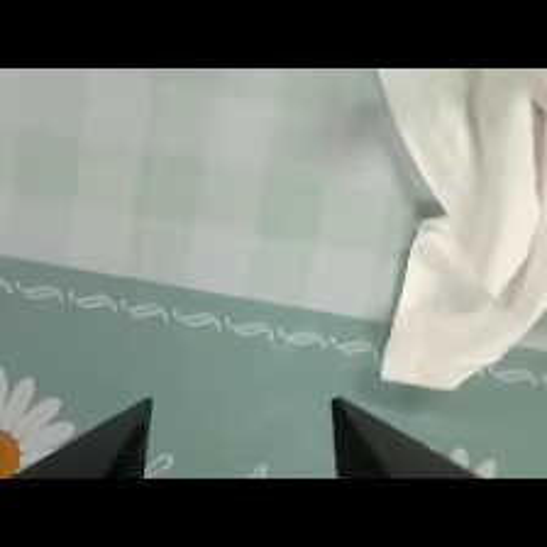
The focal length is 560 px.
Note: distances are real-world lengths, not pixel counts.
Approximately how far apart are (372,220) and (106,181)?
174 mm

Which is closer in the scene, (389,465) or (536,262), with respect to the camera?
(389,465)

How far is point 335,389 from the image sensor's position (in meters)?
0.38

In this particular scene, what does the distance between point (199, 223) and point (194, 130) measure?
5.8 cm

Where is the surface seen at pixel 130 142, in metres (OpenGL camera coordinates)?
(-0.068, 0.104, -0.359)

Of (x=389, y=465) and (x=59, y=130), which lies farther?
(x=59, y=130)

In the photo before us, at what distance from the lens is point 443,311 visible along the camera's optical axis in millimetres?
365

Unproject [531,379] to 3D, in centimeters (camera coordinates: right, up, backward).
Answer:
(19.3, -4.9, -36.9)

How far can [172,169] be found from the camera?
1.184 ft

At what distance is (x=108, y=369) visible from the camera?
381 mm

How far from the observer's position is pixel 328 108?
0.35 metres

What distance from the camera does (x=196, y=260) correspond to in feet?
1.21

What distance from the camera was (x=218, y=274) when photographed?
370 millimetres

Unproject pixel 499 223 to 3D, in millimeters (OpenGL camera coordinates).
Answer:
(165, 51, -353)

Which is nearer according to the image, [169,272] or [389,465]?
[389,465]

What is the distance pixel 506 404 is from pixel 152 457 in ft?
0.79

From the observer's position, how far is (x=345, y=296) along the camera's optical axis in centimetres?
36.7

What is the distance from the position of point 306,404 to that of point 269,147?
17.0cm

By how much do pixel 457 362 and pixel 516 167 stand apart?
0.13 metres

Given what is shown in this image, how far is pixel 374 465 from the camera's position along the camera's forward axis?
154 millimetres

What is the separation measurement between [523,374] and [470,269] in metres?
0.08
